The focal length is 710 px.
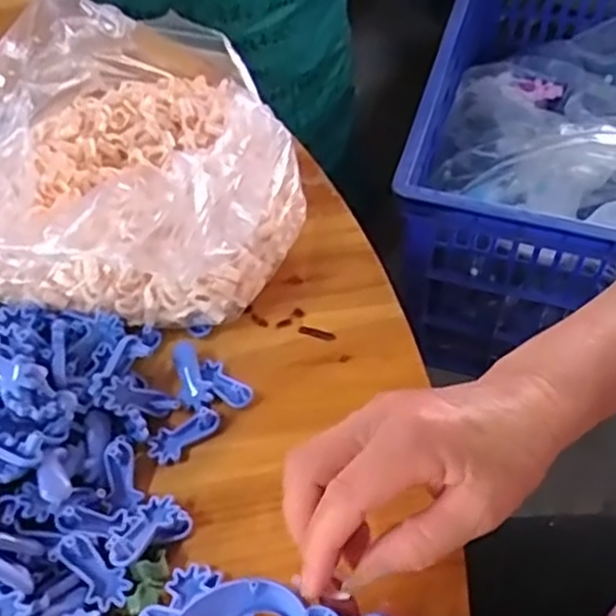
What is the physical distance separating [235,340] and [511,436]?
0.627 feet

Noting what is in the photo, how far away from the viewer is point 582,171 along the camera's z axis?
1002 mm

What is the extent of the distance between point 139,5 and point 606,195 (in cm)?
70.0

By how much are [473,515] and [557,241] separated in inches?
27.69

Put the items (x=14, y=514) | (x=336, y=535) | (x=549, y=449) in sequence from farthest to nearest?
(x=14, y=514)
(x=549, y=449)
(x=336, y=535)

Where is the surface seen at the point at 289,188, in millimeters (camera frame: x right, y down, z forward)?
(-11, -73, 446)

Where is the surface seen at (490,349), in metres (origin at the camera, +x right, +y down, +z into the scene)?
(0.311, 0.071, 1.197)

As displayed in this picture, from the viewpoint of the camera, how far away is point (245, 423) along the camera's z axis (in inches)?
15.13

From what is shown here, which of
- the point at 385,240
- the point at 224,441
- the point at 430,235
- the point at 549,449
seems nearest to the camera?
the point at 549,449

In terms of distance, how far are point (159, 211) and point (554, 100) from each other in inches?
38.51

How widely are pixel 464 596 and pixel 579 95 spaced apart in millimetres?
1021

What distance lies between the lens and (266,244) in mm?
421

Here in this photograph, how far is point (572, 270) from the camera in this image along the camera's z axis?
0.939 metres

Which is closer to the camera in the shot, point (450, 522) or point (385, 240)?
point (450, 522)

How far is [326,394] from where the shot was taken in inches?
15.35

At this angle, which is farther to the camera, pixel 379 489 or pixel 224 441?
pixel 224 441

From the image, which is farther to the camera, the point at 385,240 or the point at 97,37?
the point at 385,240

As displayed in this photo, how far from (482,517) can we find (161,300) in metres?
0.215

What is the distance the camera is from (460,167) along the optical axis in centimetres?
109.4

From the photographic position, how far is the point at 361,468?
10.44 inches

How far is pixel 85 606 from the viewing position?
12.48 inches

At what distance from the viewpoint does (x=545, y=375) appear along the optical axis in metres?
0.309

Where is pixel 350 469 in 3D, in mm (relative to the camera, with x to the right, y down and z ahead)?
(16, 62, 266)
